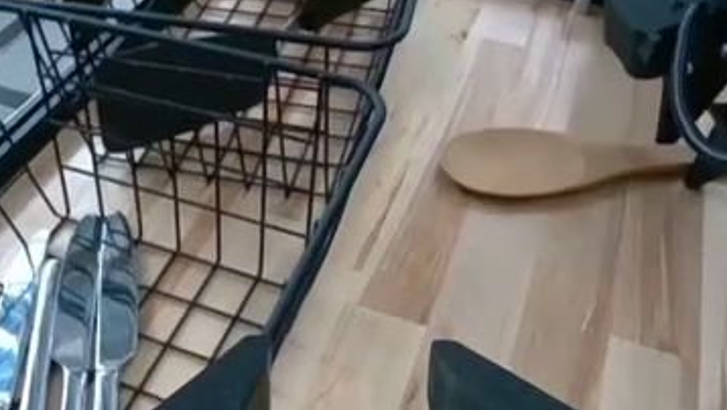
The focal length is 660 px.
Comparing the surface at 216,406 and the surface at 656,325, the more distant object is the surface at 656,325.
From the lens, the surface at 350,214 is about 40 cm away.
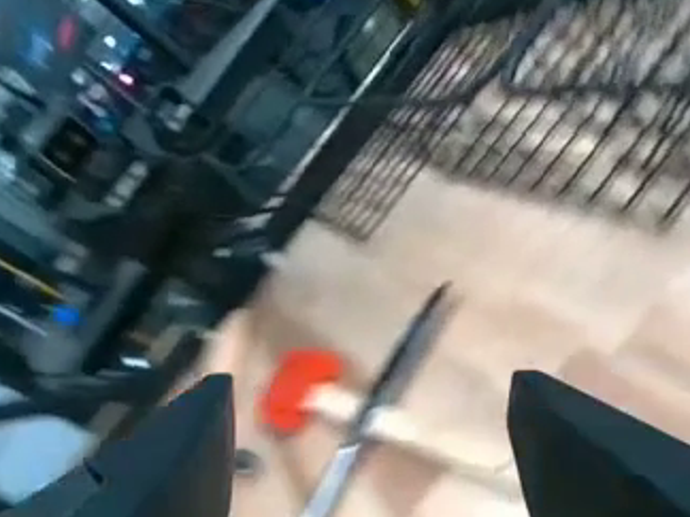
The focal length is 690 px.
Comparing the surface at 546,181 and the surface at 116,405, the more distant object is the surface at 116,405.
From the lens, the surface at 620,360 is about 29 cm away.
